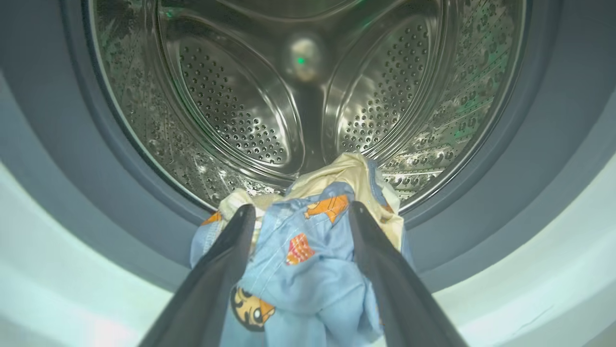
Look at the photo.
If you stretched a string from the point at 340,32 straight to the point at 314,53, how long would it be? 4.7 centimetres
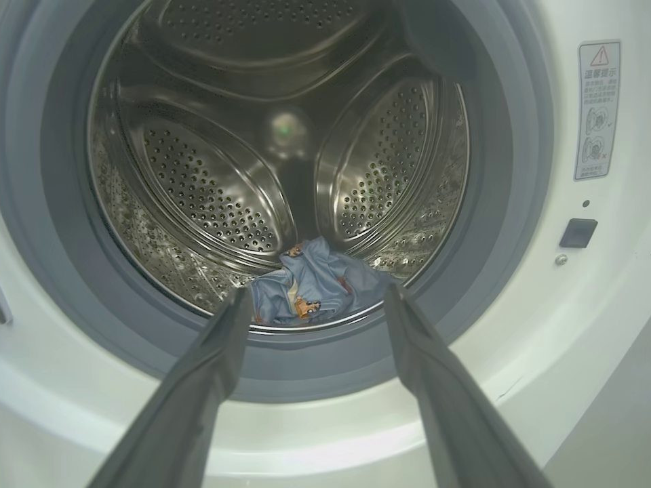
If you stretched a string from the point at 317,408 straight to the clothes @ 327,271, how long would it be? 15.4 centimetres
